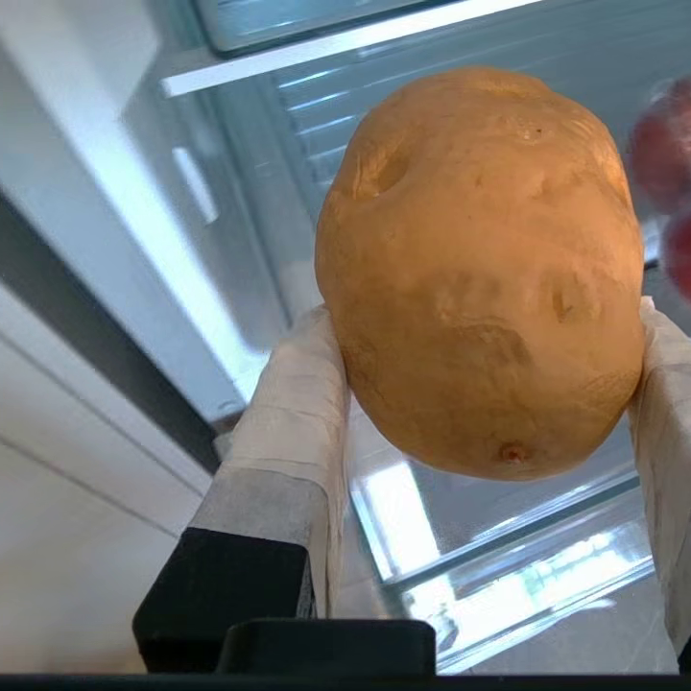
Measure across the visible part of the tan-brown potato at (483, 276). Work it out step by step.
True span ≈ 5.4 cm
Endpoints: (330, 315), (640, 238)
Span in pixels = √((640 - 330)² + (315 - 238)²) = 319 px
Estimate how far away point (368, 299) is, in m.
0.100
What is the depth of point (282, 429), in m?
0.088
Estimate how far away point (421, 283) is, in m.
0.095
